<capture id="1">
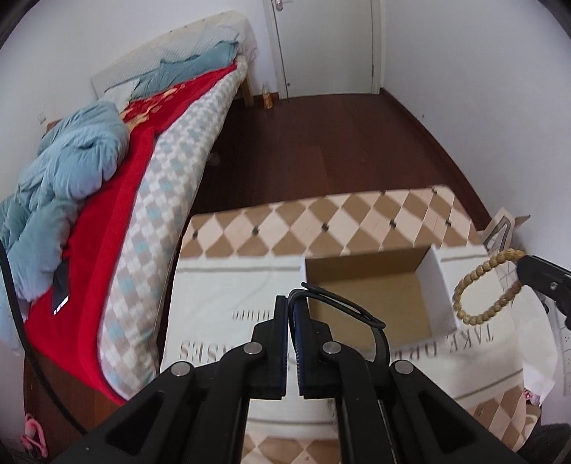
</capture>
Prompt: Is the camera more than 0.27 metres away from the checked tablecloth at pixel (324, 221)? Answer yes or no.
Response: yes

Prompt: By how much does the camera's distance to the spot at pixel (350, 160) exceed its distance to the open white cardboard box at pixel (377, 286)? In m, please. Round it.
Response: 0.9

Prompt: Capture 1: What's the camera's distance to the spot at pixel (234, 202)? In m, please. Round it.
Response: 1.1

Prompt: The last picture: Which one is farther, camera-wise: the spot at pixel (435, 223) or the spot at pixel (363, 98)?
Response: spot at pixel (363, 98)

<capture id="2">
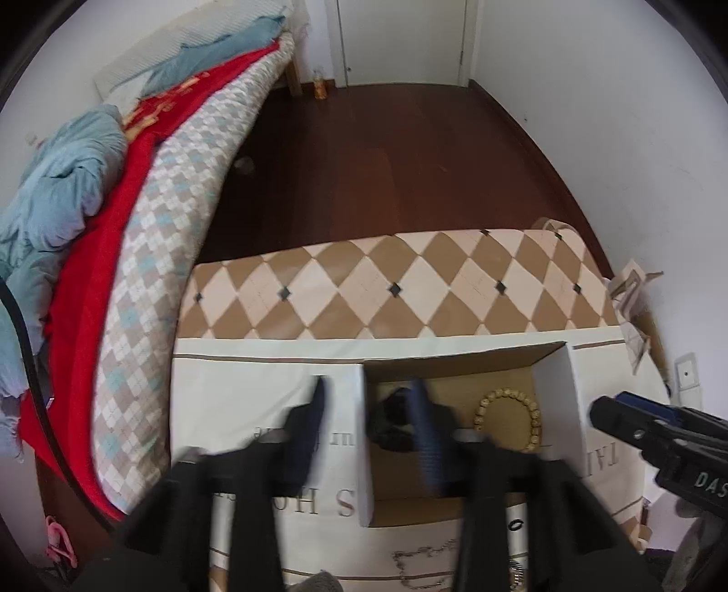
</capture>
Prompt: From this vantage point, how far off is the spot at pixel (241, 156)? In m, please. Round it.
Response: 1.1

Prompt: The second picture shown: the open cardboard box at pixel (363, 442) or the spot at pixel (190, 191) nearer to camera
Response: open cardboard box at pixel (363, 442)

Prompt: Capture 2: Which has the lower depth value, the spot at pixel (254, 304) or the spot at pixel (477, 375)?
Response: spot at pixel (477, 375)

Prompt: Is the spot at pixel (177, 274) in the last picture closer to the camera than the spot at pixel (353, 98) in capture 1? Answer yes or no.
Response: yes

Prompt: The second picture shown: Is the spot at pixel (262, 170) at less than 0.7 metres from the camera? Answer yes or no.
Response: no

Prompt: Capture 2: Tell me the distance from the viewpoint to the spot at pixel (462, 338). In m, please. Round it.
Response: 0.3

